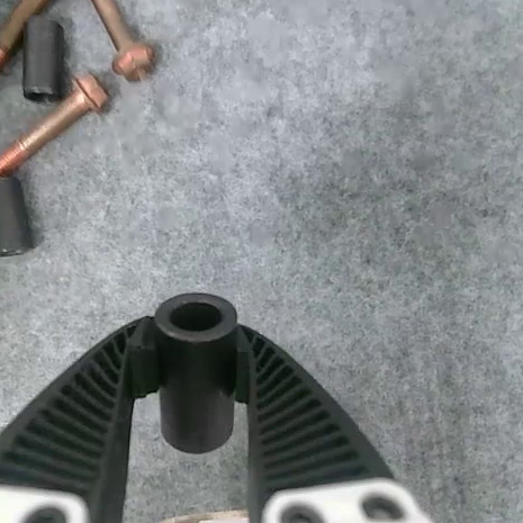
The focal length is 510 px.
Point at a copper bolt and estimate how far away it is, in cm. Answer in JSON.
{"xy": [88, 96], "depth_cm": 23.0}
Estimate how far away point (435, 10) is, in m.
0.24
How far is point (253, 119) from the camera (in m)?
0.24
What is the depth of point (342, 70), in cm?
23.8
